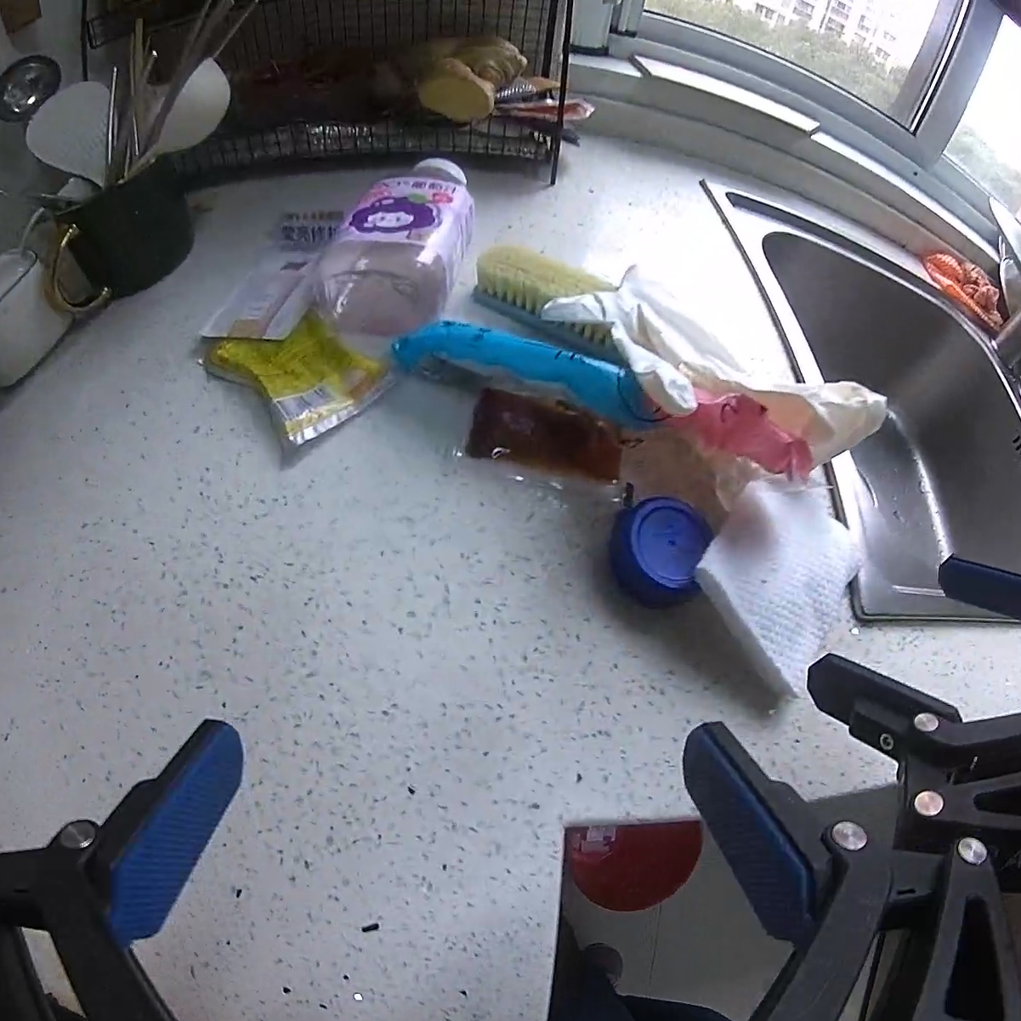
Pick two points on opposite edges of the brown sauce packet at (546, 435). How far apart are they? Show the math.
Real span ≈ 6.7 cm
Endpoints: (472, 420), (621, 450)
Apparent span = √((621 - 472)² + (450 - 420)²) = 152 px
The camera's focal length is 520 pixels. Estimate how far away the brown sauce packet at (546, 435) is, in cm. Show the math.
Distance from the camera = focal length × real span / apparent span = 520 × 6.7 / 152 = 22.9 cm
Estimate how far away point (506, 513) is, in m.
0.211
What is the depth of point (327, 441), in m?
0.220
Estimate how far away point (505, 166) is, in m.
0.316
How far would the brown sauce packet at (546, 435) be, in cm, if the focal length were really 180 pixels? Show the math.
Distance from the camera = focal length × real span / apparent span = 180 × 6.7 / 152 = 7.9 cm
